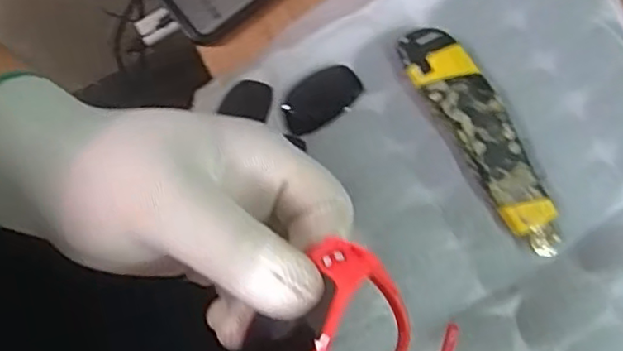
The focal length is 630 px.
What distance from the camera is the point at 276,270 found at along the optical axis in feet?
0.656

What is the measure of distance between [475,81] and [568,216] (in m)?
0.105

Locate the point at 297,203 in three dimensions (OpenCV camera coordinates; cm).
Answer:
(-0.5, 1.0, 22.9)

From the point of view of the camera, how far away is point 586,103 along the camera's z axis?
16.10 inches

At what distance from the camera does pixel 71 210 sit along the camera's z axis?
0.209m

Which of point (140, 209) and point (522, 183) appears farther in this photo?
point (522, 183)

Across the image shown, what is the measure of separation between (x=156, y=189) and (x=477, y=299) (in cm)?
26.2

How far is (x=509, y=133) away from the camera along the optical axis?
391 mm

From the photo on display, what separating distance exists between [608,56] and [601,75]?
13 millimetres

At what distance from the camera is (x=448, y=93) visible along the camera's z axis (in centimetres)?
39.1

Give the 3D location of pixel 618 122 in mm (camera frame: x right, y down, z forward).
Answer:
(197, -34, 403)

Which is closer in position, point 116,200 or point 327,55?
point 116,200

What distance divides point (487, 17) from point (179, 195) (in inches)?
11.33

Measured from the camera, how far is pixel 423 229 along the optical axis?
39.5 cm

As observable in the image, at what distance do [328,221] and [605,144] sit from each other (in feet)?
0.841

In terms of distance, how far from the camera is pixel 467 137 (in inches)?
15.30

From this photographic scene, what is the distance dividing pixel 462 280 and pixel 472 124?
0.098 m

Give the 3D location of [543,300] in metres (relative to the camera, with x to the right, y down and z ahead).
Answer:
(0.144, 0.077, 0.391)

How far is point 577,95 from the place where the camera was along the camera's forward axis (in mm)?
410

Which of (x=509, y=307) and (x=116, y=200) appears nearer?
(x=116, y=200)

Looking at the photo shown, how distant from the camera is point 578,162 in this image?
0.404 metres
